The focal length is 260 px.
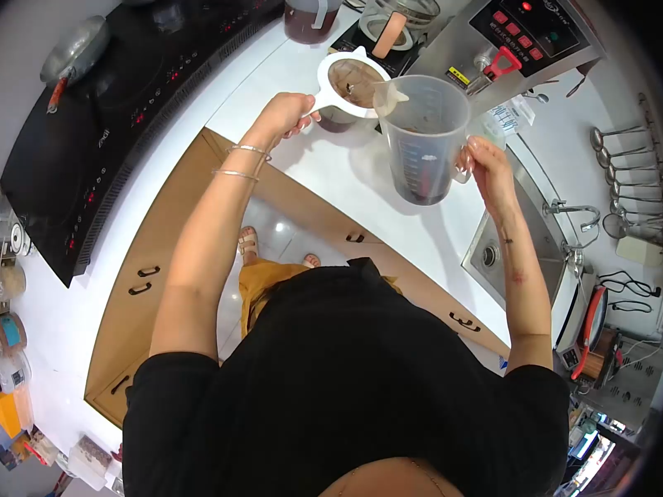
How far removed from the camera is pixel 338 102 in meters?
0.346

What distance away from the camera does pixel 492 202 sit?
289 millimetres

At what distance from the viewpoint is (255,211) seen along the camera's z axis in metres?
1.219

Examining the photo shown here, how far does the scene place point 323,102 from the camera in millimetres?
338

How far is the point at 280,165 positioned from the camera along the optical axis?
481mm

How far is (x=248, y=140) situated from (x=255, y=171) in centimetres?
4.2

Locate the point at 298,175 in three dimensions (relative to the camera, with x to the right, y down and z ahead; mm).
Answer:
(-64, -146, 490)

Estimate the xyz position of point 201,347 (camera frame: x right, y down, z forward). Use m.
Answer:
(-0.121, 0.093, 0.203)

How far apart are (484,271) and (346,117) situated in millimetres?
773

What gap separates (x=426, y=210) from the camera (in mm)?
552

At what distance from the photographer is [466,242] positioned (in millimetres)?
584

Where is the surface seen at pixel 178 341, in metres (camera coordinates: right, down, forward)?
(-0.139, 0.085, 0.191)

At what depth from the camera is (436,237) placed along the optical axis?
562 mm

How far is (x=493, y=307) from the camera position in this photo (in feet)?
2.004
